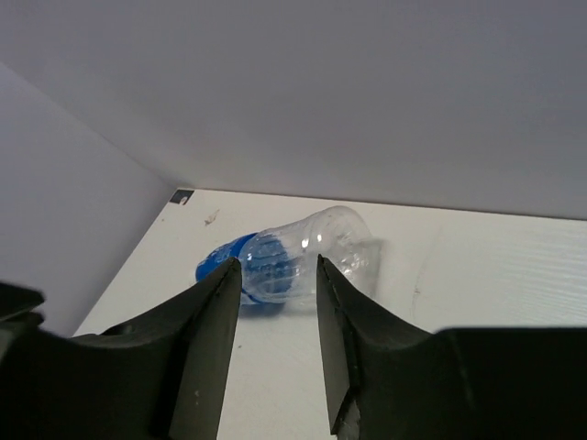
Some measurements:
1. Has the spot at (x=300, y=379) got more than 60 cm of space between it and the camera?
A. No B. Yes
A.
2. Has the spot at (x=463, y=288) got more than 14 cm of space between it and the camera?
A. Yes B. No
A.
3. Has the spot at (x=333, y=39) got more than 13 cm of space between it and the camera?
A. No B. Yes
B.
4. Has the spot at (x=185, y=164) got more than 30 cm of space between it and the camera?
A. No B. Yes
B.
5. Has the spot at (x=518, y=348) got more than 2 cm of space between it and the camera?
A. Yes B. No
A.
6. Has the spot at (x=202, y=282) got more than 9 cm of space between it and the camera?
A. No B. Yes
B.
